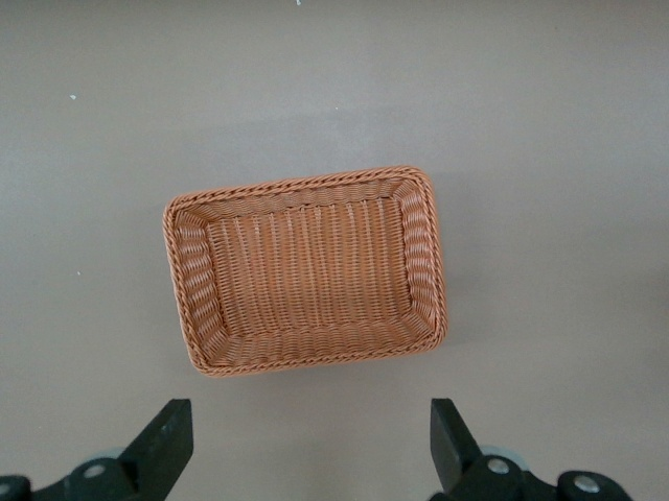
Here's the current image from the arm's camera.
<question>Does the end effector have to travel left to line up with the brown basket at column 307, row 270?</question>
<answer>Yes.</answer>
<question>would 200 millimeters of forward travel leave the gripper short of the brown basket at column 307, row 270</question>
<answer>Yes.</answer>
